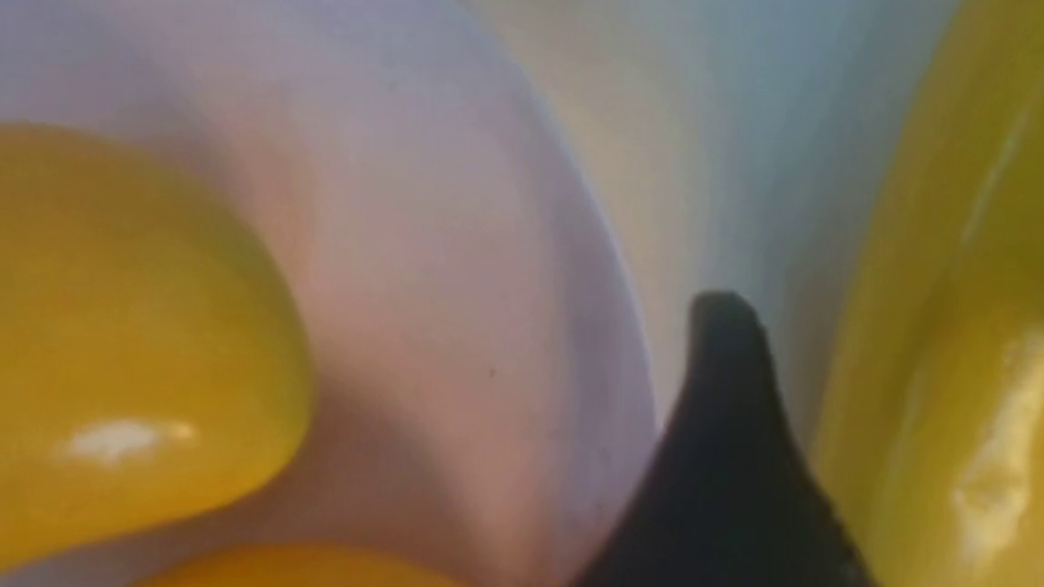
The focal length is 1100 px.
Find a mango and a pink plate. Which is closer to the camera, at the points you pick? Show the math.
Mango: at (128, 351), depth ≈ 15.3 cm
Pink plate: at (455, 315), depth ≈ 19.2 cm
Depths: 15.3 < 19.2
Closer to the camera: mango
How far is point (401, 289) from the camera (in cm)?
19.3
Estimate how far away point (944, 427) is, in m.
0.154
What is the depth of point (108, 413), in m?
0.152
